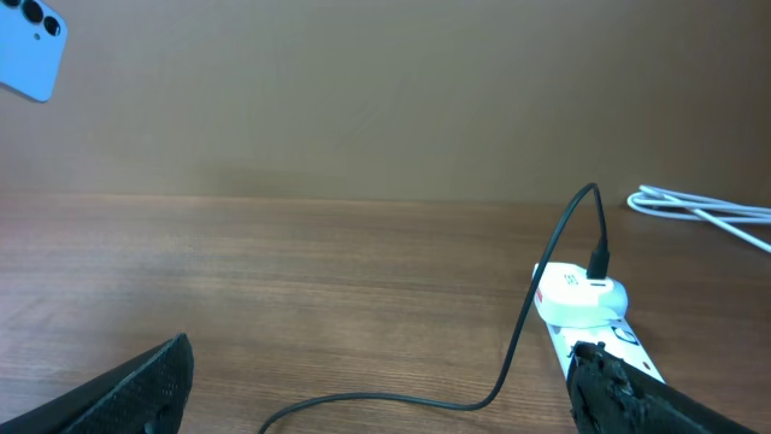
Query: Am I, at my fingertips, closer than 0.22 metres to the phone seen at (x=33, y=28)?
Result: nope
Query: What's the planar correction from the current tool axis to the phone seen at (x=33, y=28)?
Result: 0.242 metres to the left; 0.078 metres up
